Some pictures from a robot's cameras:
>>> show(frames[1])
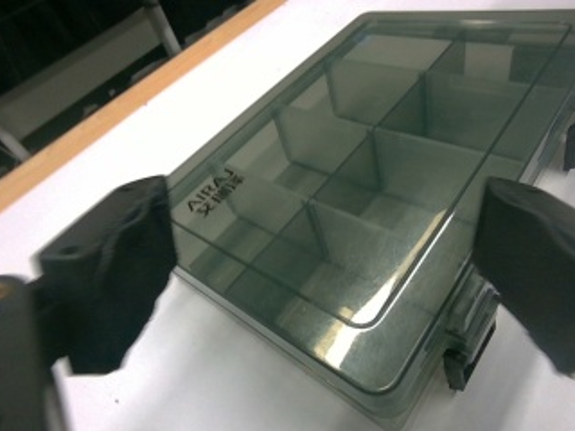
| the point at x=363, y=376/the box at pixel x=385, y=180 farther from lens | box at pixel x=385, y=180 |
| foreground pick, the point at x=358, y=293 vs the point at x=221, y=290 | point at x=221, y=290 |
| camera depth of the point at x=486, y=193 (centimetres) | 9 |
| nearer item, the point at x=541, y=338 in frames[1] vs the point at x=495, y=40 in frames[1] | point at x=541, y=338 in frames[1] |
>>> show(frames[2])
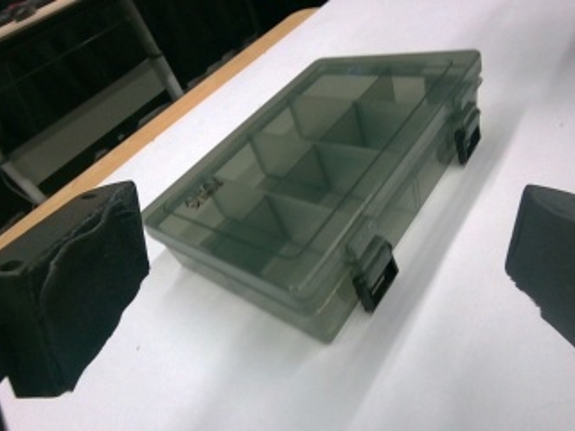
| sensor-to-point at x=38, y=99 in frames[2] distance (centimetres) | 156 |
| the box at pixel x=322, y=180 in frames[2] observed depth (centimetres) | 26 |
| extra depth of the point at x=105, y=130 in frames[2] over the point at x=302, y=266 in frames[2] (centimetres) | 154 |
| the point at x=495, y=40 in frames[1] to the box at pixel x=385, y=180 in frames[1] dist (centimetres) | 9 |
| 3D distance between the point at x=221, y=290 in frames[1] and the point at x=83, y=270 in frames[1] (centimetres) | 7 |
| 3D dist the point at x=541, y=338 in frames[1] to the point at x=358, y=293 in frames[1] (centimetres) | 9 |
